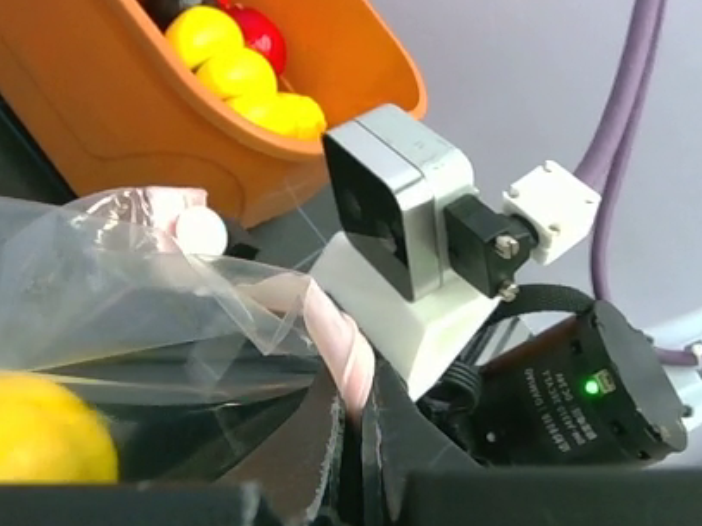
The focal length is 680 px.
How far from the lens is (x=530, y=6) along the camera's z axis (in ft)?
2.251

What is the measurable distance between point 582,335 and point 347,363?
0.118 meters

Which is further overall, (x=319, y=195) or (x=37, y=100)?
(x=319, y=195)

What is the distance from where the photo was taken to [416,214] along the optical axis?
6.61 inches

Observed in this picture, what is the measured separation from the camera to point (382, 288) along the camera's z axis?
0.640 ft

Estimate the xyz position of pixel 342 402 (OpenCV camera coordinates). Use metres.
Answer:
(-0.001, 0.025, 0.121)

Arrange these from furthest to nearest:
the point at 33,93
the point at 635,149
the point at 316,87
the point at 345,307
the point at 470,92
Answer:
the point at 470,92, the point at 635,149, the point at 316,87, the point at 33,93, the point at 345,307

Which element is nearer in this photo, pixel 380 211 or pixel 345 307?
pixel 380 211

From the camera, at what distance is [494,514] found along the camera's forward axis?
33mm

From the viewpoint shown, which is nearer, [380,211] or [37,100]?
[380,211]

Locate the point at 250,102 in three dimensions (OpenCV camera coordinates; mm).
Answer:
(-67, -108, 462)

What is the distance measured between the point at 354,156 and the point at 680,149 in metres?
0.594

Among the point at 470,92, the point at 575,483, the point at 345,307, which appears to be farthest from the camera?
the point at 470,92

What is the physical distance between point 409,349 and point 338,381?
0.202 ft

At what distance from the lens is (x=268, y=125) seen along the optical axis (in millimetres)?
478

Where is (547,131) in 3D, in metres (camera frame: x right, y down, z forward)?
(0.211, -0.140, 0.723)

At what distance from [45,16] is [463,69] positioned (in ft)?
1.479

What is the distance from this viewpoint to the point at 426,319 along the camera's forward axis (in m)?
0.184

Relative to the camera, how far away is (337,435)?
0.333ft

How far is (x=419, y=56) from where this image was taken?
75.5 centimetres

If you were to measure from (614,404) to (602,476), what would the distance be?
0.187 meters

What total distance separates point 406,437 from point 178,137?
330mm

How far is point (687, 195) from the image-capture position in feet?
2.212
